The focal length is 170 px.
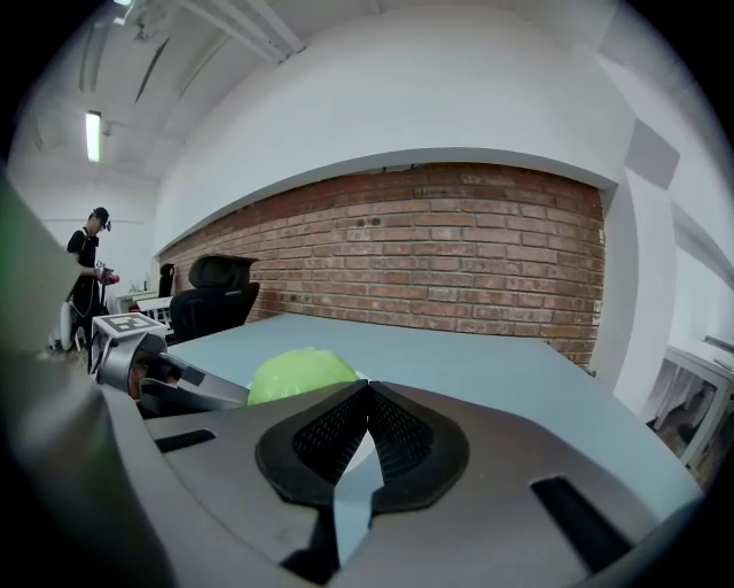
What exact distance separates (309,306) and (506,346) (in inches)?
33.59

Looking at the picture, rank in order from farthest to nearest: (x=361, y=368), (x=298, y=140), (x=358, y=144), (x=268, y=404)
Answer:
(x=298, y=140) > (x=358, y=144) > (x=361, y=368) > (x=268, y=404)

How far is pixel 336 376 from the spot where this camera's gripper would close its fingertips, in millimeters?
17

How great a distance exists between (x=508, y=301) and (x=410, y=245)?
0.439m

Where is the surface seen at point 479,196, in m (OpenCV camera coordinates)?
(0.425, -0.371, 0.543)

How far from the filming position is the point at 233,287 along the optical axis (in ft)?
2.112

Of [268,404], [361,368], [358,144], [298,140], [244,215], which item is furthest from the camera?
[244,215]

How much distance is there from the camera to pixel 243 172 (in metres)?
0.763

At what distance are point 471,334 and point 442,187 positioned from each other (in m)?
0.581

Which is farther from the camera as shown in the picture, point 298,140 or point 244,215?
point 244,215

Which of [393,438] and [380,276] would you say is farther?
[380,276]

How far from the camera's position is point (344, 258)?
0.756 meters

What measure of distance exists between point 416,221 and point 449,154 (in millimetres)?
275

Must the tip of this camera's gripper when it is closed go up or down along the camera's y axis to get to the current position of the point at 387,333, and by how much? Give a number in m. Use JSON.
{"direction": "down", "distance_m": 0.093}

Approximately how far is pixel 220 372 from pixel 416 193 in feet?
2.782

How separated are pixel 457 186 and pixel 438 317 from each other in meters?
0.520

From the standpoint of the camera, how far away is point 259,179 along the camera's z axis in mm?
720

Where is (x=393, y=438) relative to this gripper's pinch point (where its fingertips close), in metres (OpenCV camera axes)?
(0.021, 0.024, -0.030)

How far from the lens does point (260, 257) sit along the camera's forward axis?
3.090ft

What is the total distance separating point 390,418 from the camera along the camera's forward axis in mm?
80

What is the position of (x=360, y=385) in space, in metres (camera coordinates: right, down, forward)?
(-0.005, 0.056, 0.100)

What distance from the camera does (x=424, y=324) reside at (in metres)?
0.666

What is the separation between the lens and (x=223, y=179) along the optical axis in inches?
33.18

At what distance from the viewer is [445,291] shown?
0.629 meters

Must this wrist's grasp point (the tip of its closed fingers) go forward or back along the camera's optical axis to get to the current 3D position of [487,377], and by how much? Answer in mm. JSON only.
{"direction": "forward", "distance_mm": 220}

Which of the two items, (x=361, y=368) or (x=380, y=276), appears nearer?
(x=361, y=368)

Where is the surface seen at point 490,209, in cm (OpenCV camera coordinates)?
(45.9, -31.9, 53.7)
